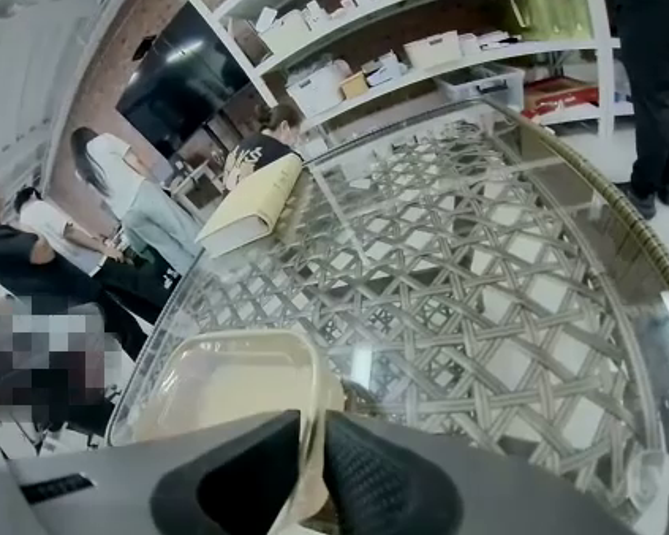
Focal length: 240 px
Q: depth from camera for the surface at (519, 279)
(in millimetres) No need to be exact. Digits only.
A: 150
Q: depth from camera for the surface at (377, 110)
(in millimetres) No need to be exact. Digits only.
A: 1664
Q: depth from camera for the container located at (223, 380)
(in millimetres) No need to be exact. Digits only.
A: 148
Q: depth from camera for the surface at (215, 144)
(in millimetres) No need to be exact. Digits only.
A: 1719
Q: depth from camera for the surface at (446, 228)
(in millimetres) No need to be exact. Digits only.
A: 213
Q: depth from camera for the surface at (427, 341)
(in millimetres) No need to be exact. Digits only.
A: 154
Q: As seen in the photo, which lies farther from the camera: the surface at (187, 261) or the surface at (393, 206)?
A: surface at (187, 261)
